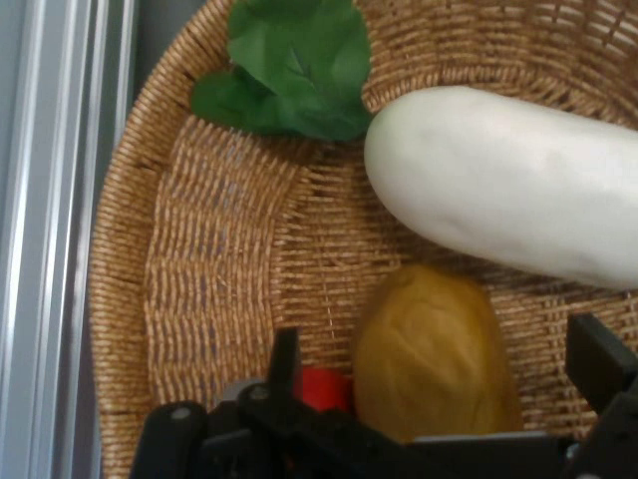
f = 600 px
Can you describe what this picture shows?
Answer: A woven basket holds a long white vegetable, a brownish-yellow potato-like item, something green and leafy and a partly hidden red object, with a black gripper in the foreground.
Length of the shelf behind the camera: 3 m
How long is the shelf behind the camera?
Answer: The shelf behind the camera is 3 m long.
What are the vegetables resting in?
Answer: They are resting in a brown woven basket.
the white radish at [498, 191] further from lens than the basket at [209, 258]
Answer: No.
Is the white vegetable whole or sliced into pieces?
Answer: It looks whole, though partly out of frame.
